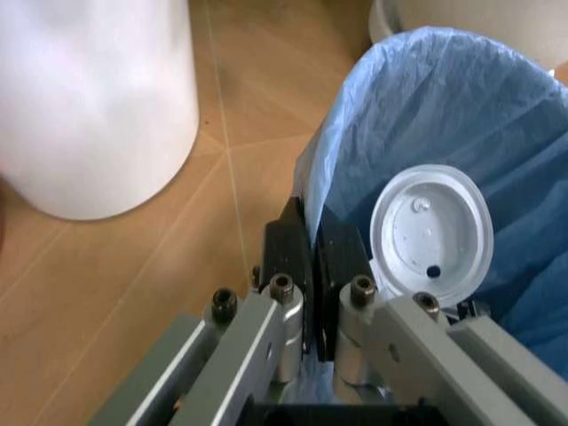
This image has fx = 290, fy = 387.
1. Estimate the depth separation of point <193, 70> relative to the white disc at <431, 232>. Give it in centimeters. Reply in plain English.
26.6 centimetres behind.
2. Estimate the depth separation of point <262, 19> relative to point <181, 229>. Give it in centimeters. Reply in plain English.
24.2 centimetres behind.
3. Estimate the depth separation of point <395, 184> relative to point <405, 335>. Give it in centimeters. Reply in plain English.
15.3 centimetres behind.
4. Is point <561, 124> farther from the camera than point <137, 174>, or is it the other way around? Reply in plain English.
I'd go with point <137, 174>.
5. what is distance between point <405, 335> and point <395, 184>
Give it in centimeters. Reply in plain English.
Close to 16.9 centimetres.
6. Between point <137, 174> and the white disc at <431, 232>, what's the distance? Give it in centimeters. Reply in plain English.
Straight line: 41.6 centimetres.
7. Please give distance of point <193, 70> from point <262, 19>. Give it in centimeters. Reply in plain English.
Best guess: 32.0 centimetres.
